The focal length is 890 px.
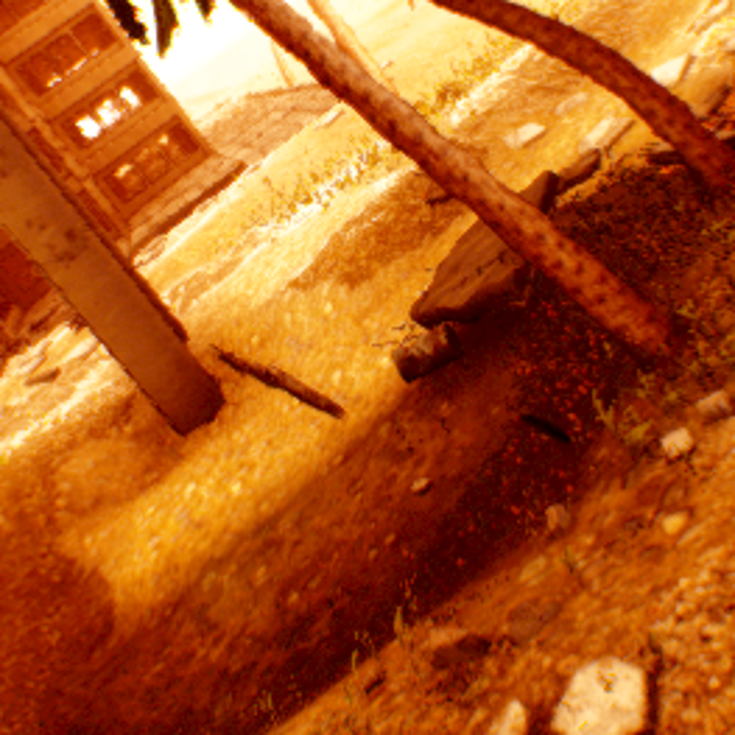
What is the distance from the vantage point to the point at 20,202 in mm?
16545

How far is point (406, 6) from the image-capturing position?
4895 cm

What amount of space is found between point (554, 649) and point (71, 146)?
37.5 metres

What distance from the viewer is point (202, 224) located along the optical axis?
27942 millimetres

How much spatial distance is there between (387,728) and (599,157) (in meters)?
12.1

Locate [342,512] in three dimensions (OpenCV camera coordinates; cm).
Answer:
(-36, 181, 1236)

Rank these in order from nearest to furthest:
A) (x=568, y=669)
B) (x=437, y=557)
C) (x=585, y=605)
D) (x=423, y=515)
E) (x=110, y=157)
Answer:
(x=568, y=669), (x=585, y=605), (x=437, y=557), (x=423, y=515), (x=110, y=157)

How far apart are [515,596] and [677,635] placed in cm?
184

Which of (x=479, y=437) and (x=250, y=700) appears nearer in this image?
(x=250, y=700)

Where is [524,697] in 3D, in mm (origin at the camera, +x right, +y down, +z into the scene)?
(864, 1782, 5410)

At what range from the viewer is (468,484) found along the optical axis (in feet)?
34.6

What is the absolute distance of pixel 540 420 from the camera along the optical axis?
10398mm

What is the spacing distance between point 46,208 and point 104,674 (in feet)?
27.7

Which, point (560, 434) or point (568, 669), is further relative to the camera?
point (560, 434)

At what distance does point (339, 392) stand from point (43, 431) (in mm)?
8343

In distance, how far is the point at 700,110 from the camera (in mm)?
14819

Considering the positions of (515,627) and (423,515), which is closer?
(515,627)

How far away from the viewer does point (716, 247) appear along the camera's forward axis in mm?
9034

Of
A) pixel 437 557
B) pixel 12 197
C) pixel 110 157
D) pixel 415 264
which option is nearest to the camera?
pixel 437 557

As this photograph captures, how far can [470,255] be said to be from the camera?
14.9m

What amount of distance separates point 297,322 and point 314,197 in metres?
5.79

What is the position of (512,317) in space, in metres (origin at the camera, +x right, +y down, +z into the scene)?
(1.97, -0.79, 12.38)

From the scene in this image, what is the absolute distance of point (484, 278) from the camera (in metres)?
13.3
